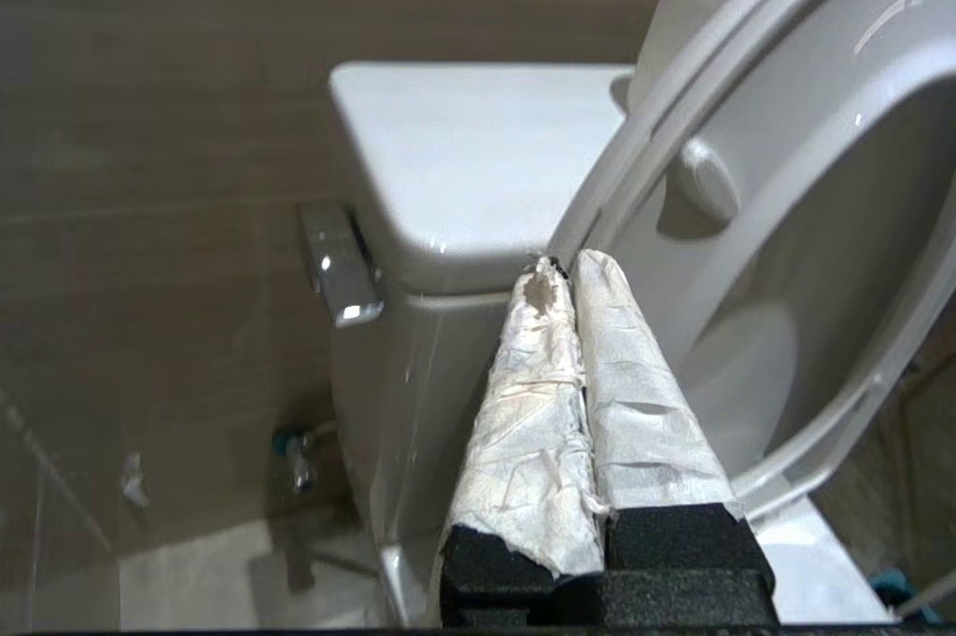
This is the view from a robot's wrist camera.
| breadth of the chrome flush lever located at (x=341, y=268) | 2.6 cm |
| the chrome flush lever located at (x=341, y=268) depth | 29.3 cm |
